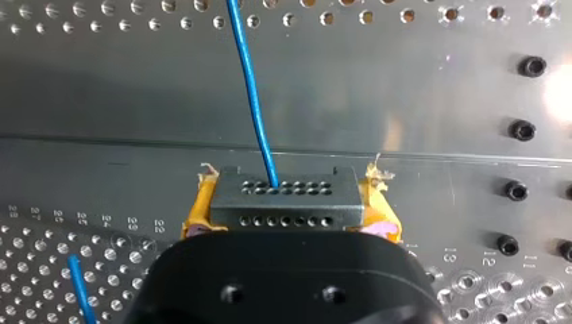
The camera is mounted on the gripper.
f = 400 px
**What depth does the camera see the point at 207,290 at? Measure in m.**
0.072m

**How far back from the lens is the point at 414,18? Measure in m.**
0.200m

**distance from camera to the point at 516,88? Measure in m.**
0.197m

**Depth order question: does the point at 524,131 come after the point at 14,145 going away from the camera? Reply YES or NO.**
NO

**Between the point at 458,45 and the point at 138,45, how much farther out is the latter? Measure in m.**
0.042m

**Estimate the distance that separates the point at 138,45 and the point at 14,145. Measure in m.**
0.124m

